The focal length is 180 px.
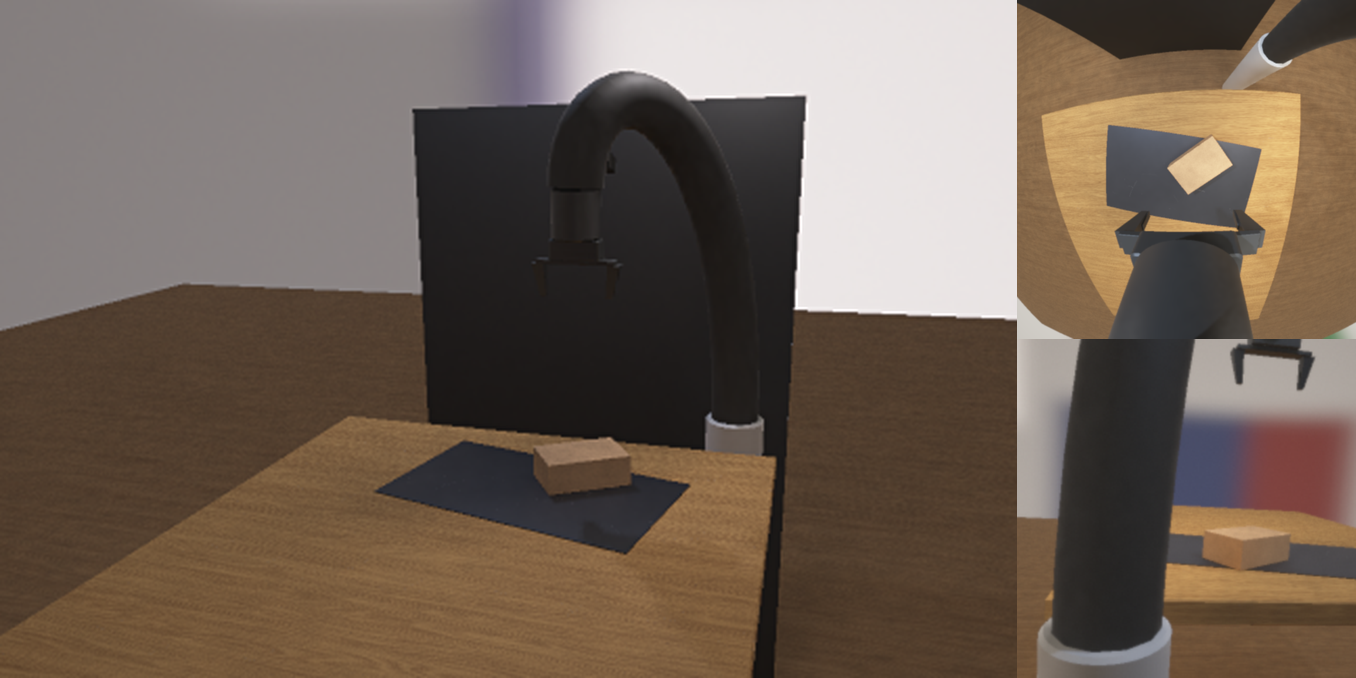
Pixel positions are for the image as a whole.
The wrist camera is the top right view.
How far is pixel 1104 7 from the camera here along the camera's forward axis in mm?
394

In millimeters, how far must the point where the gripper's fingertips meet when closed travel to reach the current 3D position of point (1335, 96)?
1371

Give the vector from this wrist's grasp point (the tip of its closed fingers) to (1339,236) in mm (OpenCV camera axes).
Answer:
(1417, 589, 1049)

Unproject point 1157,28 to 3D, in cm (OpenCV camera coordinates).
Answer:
(-13.2, -59.8, 62.3)

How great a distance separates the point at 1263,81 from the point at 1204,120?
803mm

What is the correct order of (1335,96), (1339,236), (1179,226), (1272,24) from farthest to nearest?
(1339,236)
(1335,96)
(1272,24)
(1179,226)

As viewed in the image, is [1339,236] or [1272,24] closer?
[1272,24]

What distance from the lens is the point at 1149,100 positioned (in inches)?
15.67

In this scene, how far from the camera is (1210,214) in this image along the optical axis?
46.8cm

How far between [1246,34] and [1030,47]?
5.563 ft

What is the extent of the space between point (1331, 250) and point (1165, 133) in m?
1.899

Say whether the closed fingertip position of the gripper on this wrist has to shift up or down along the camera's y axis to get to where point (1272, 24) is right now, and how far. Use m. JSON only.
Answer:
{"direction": "up", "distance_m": 0.970}

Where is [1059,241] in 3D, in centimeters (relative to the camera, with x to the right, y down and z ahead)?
(-127.5, 70.3, 143.9)

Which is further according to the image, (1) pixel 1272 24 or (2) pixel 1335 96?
(2) pixel 1335 96

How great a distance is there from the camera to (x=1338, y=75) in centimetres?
86.3

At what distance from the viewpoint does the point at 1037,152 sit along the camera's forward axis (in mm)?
1186

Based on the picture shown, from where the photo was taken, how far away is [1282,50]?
25.6 cm

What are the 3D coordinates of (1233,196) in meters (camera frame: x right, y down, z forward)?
(0.119, 0.067, 0.449)

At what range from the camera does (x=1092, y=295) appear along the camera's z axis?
5.474 feet

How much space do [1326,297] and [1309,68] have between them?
2687 mm

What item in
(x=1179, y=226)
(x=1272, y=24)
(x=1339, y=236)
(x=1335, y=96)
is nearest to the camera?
(x=1179, y=226)

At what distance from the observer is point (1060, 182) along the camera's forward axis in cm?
47.7

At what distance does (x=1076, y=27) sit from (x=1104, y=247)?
80.9 centimetres

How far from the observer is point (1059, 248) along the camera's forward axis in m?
1.472

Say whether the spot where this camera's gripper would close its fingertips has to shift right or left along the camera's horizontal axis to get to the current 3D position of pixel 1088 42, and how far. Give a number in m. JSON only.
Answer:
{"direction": "left", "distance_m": 0.686}

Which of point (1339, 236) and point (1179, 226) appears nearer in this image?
point (1179, 226)

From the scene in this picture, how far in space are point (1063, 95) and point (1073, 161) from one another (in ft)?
3.149
